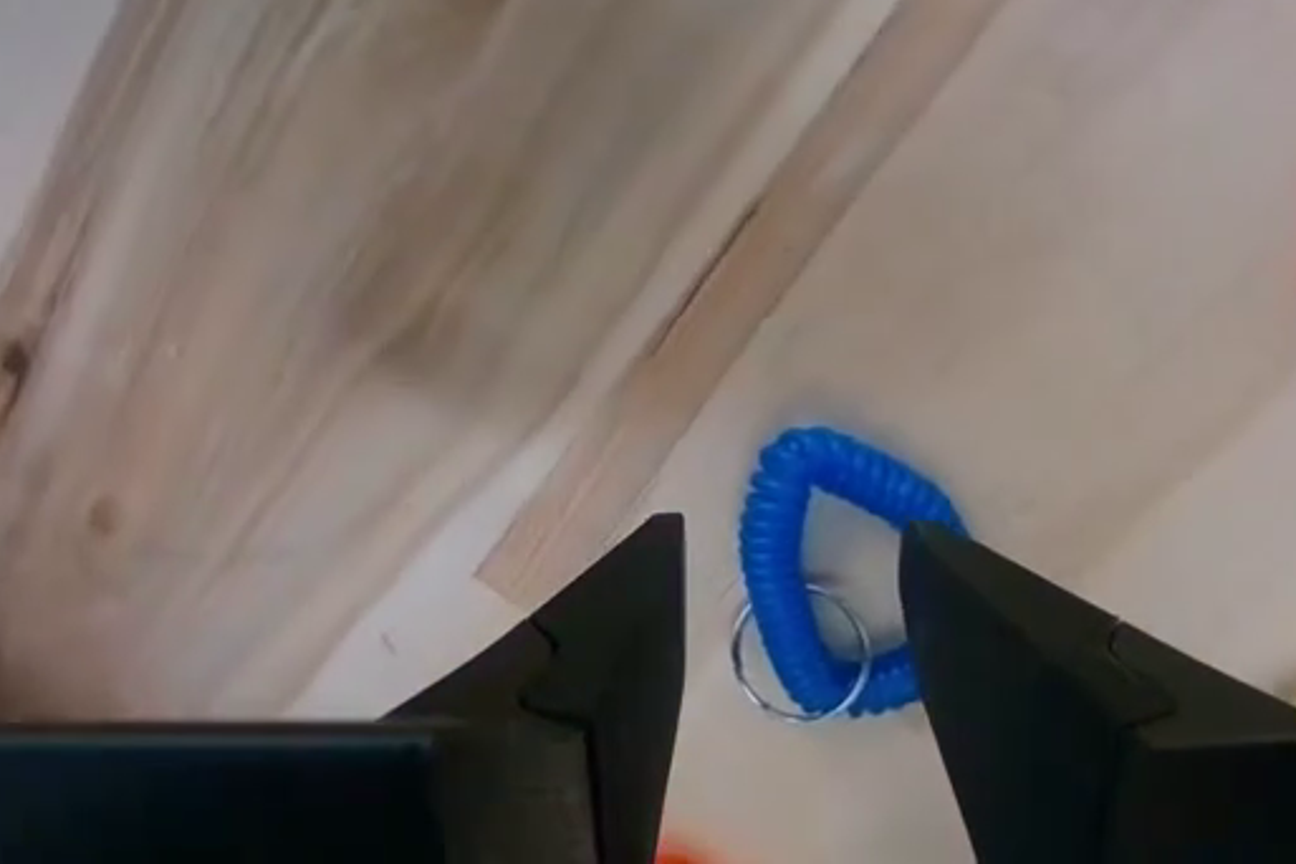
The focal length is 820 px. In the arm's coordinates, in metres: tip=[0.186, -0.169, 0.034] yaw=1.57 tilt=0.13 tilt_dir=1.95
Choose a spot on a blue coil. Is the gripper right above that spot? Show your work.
Blue coil: at (812, 458)
Going straight down, the gripper lands at: (754, 481)
Gap right in the image ≈ 0.009 m
Gap up in the image ≈ 0.004 m
Image right, in the arm's axes = (cos(yaw), sin(yaw)) = (cos(1.57), sin(1.57)) = (0.001, 1.000)
Image up, in the arm's axes = (-sin(yaw), cos(yaw)) = (-1.000, 0.001)
Move = gap right × image right + gap up × image up = 0.009 × (0.001, 1.000) + 0.004 × (-1.000, 0.001) = (-0.004, 0.009) m
Target = tip + move = (0.186, -0.169) + (-0.004, 0.009) = (0.182, -0.160) m
Distance to move = √((-0.004)² + 0.009²) = 0.010 m
Lined up (within 0.02 m)? 0.010 < 0.02, so yes
